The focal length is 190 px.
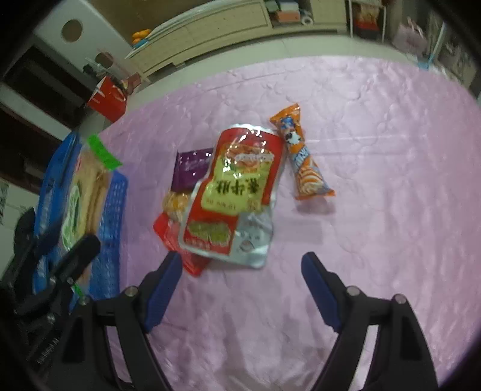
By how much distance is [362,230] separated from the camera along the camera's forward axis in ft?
0.468

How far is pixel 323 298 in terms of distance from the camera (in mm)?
74

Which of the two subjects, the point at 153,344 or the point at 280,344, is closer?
the point at 280,344

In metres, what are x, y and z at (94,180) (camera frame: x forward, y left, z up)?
(0.092, 0.097, 0.016)

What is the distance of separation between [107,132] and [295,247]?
0.503m

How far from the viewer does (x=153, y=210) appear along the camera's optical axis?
22.6cm

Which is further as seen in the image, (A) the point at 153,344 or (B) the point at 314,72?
(B) the point at 314,72

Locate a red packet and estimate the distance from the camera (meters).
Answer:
[168,231], 0.201 meters

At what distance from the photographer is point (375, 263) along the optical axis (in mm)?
130

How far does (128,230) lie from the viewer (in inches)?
9.23

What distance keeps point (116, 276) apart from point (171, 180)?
175mm

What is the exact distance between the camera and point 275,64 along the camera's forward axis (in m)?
0.232

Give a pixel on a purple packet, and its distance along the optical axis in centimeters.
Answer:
[189, 168], 20.5 centimeters

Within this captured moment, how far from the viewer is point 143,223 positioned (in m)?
0.227

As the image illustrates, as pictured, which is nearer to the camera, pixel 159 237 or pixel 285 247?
pixel 285 247

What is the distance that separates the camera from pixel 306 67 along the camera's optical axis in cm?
21.2

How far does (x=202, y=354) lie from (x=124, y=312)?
16.1cm

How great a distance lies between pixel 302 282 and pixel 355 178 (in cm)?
11.3

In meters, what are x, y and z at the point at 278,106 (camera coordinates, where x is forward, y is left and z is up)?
(0.207, -0.048, 0.124)
